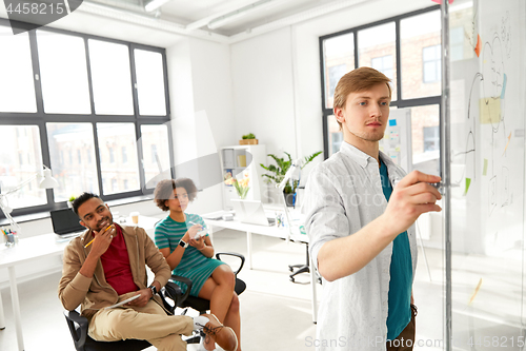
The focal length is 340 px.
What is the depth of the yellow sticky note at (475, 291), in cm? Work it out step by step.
Endpoints: (482, 278), (469, 304)
Physical span ≈ 6.8 cm
Span in the image = √((482 − 469)² + (304 − 278)²) = 29 px
Distance = focal length × physical span / span in the image = 340 × 6.8 / 29 = 79.7 cm
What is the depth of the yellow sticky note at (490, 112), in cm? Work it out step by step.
Endpoints: (490, 97), (490, 123)
Physical span ≈ 7.2 cm
Span in the image = 123 − 97 = 26 px
Distance = focal length × physical span / span in the image = 340 × 7.2 / 26 = 94.2 cm
